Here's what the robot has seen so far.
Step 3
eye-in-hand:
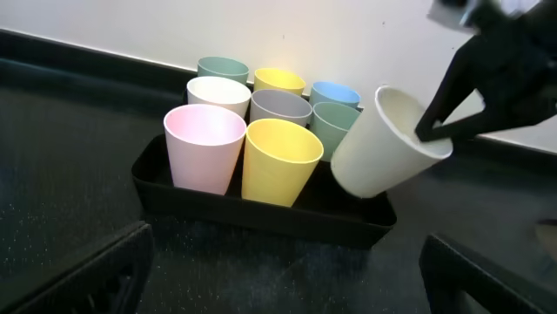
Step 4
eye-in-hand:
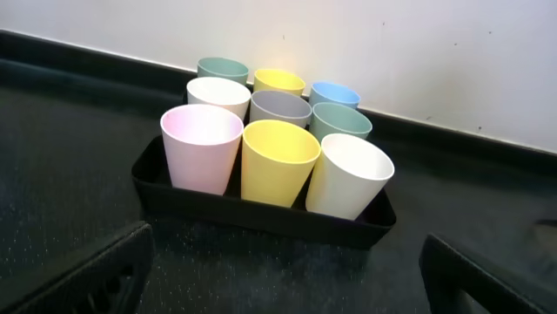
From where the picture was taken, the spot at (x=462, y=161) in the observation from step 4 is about 22.0 inches away.
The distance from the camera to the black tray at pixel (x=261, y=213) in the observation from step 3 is 11.2 inches.
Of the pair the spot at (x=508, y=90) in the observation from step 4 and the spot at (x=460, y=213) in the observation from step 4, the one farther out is the spot at (x=508, y=90) in the observation from step 4.
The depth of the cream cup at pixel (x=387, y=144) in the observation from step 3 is 9.6 inches.
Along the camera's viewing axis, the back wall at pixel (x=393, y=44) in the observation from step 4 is 19.6 inches out.
